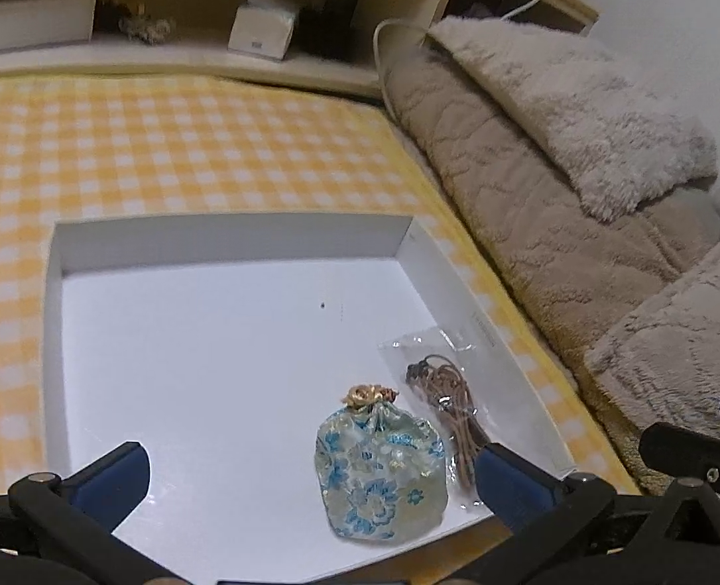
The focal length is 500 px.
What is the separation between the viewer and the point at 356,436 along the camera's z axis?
277 mm

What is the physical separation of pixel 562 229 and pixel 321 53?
523mm

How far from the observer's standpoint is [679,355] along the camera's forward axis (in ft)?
1.242

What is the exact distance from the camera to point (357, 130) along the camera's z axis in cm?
65.0

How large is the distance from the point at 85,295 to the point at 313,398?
186mm

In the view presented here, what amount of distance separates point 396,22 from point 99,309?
2.026ft

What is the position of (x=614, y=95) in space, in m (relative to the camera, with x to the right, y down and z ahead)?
(0.319, -0.248, 0.521)

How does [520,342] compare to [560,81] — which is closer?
[520,342]

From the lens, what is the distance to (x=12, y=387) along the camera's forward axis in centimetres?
26.0

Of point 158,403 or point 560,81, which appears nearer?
point 158,403

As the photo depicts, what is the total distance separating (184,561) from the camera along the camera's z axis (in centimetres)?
22.4

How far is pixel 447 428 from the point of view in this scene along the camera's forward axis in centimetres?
34.2

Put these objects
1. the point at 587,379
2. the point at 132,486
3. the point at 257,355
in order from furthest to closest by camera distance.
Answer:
the point at 587,379 > the point at 257,355 > the point at 132,486

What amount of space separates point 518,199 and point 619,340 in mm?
198

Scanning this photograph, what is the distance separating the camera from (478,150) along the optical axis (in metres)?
0.581

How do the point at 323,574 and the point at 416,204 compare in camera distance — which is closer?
the point at 323,574

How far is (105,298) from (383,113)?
53.8cm

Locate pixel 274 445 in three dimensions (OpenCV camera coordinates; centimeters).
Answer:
(-5.3, 9.6, 29.9)

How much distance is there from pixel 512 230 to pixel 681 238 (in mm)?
223

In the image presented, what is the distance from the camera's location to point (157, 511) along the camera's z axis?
0.239m

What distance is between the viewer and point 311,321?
1.265ft

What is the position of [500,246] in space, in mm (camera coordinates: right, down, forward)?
(151, -51, 518)

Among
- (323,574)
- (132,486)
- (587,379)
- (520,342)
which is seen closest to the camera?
(132,486)
